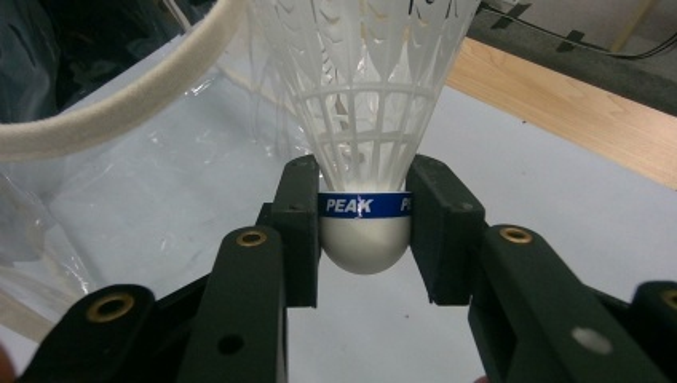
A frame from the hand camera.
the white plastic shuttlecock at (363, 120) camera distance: 0.083 m
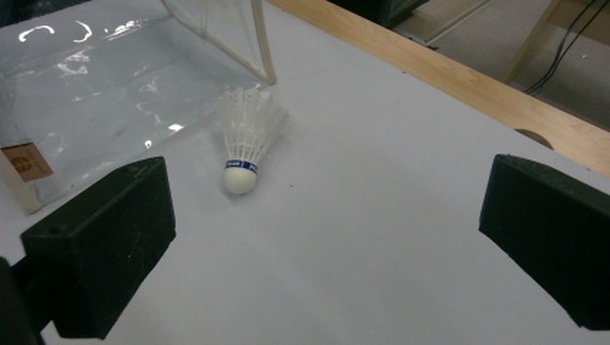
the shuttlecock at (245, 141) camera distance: 0.252 m
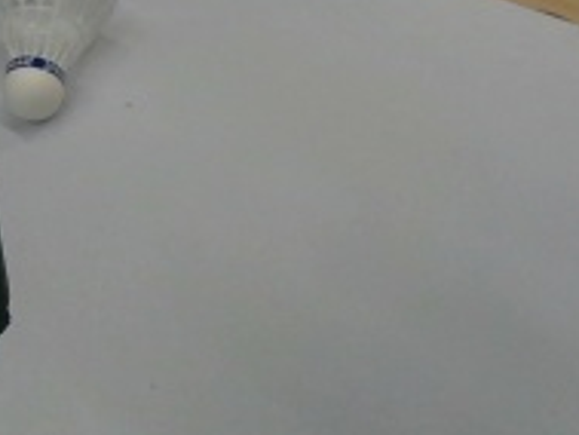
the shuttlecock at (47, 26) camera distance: 0.301 m
